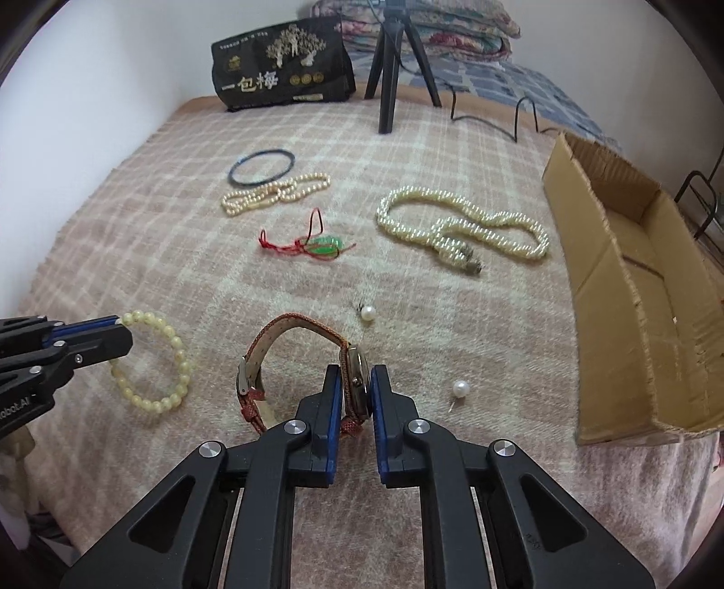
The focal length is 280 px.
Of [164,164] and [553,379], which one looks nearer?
[553,379]

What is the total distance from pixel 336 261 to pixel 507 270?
0.12 metres

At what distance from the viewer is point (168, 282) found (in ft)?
0.59

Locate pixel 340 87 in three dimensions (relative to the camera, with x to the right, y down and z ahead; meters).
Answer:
(-0.024, -0.314, 0.320)

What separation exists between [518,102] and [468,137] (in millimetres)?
356

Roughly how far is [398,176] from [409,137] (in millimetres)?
83

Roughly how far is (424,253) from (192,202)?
0.743ft

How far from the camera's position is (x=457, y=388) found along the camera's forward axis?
131mm

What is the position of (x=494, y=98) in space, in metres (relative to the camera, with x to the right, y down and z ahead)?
(0.287, -0.423, 0.413)

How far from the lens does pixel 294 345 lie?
15.1 centimetres

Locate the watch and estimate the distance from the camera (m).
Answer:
(358,376), 0.106 m

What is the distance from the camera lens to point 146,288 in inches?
7.10

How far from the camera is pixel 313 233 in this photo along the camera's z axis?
0.19 metres

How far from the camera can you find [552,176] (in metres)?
0.19

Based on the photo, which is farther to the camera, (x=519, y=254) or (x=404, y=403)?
(x=519, y=254)

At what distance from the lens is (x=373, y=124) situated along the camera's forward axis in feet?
0.95

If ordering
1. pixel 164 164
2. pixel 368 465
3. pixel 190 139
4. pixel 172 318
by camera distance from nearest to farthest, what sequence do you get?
pixel 368 465 → pixel 172 318 → pixel 164 164 → pixel 190 139

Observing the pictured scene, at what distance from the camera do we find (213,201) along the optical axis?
22.8 cm
